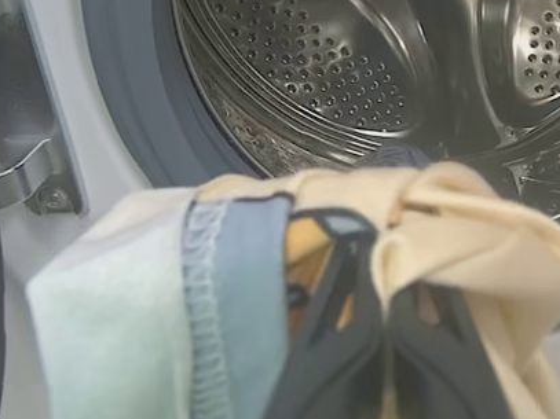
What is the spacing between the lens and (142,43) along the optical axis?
28.8 cm

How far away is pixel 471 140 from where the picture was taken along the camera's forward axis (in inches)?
26.05

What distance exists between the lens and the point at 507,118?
65.2cm

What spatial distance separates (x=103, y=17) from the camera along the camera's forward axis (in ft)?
0.93

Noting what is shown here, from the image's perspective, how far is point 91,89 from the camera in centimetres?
30.4

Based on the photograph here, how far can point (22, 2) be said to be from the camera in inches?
10.99

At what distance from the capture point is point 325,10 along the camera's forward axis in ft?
2.03

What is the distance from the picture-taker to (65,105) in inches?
12.18

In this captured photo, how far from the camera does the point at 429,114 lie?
65.9 centimetres
